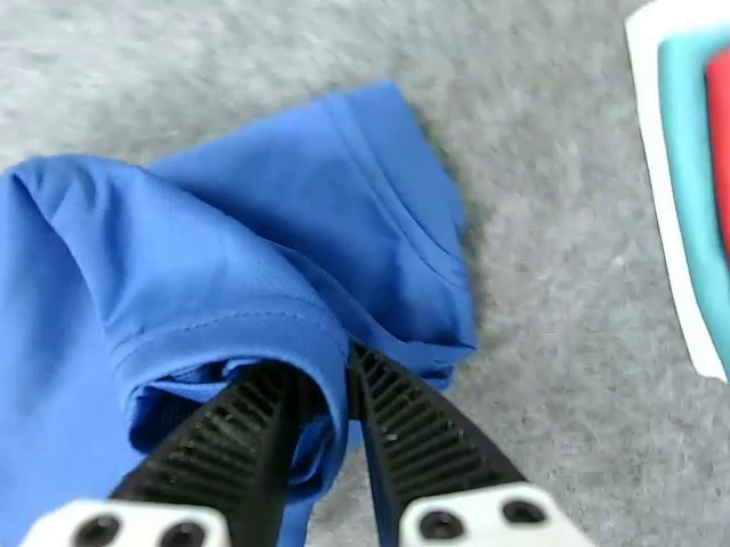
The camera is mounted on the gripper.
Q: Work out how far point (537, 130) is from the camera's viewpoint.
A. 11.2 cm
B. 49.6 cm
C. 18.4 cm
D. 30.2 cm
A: C
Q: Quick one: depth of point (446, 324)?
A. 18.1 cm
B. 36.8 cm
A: A
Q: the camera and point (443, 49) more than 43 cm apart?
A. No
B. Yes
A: A
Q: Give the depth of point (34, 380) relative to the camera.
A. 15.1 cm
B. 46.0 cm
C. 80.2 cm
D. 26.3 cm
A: A
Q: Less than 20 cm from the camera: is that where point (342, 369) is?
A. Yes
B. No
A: A
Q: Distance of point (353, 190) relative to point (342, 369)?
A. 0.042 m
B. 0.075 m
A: B
